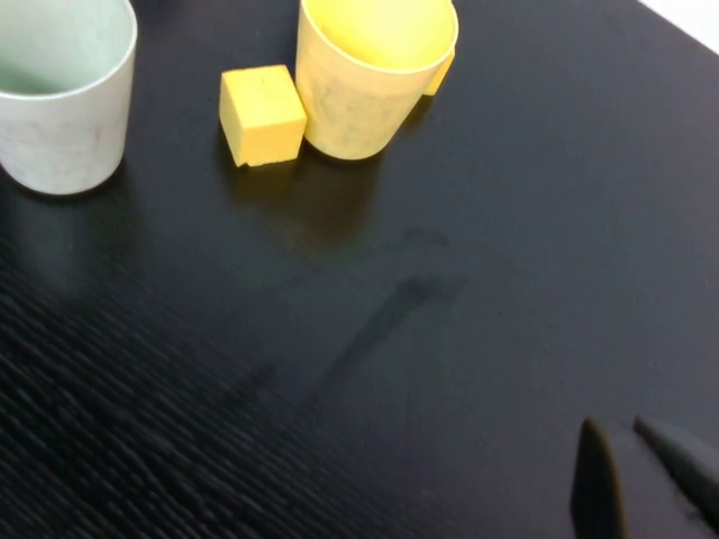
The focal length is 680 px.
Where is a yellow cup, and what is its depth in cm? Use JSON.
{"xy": [371, 67], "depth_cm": 32.5}
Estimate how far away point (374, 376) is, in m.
0.34
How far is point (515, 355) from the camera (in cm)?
36.9
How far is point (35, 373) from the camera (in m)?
0.30
